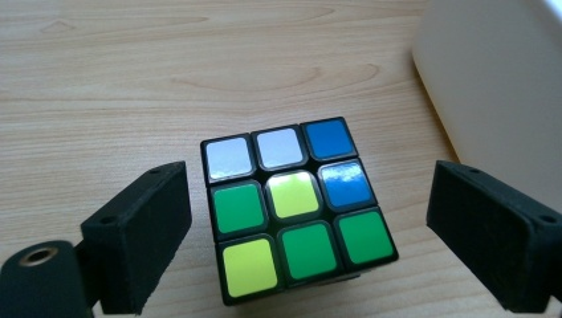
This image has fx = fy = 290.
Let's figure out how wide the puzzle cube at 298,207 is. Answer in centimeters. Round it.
5 cm.

